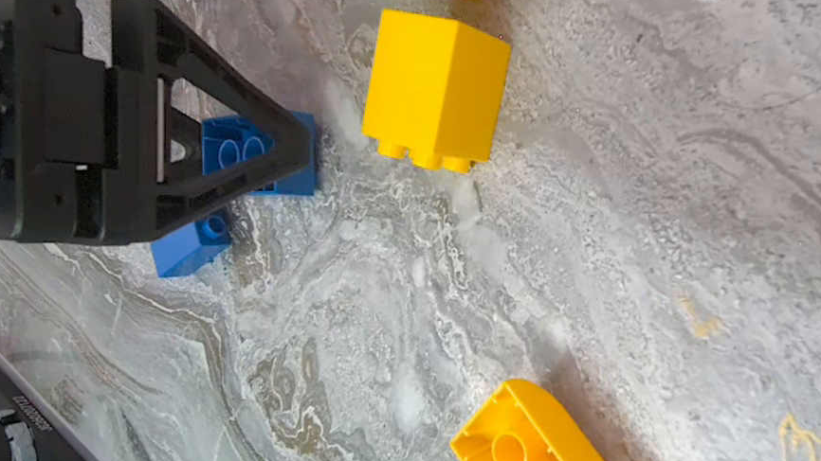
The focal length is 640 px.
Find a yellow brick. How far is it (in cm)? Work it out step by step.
Position in the image: (439, 64)
Edge pixels: (369, 81), (500, 104)
Apparent size = √((500 − 369)² + (104 − 81)²) = 133 px
Actual size ≈ 4.4 cm
Depth = focal length × actual size ÷ apparent size = 640 × 4.4 ÷ 133 = 21.2 cm
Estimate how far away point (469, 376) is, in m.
0.236
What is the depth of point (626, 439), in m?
0.205
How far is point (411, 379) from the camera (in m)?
0.251
